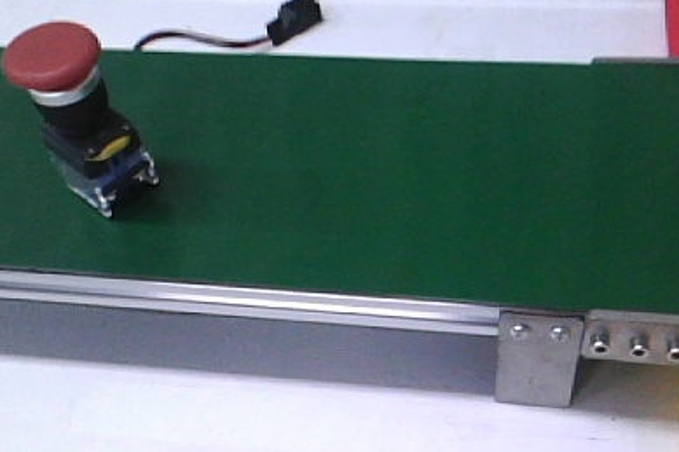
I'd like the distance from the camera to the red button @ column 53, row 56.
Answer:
approximately 329 millimeters
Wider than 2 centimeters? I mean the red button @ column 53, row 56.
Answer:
yep
